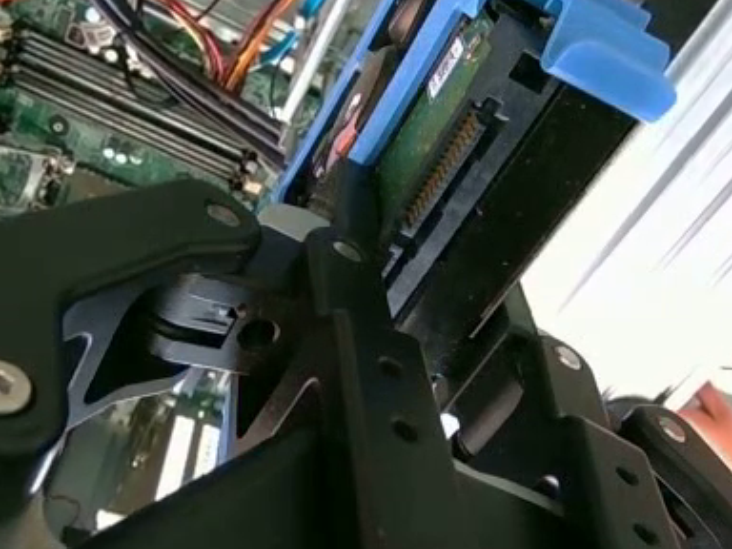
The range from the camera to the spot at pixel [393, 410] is 84 mm.
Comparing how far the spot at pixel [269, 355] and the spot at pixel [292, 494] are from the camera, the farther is the spot at pixel [269, 355].
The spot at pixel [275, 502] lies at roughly 74 mm from the camera.
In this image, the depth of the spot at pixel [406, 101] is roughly 146 mm.
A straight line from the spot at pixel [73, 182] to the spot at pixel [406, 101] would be 342 mm long.
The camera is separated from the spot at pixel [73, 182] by 437 mm.
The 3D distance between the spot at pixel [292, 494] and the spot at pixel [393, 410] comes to 15 mm.
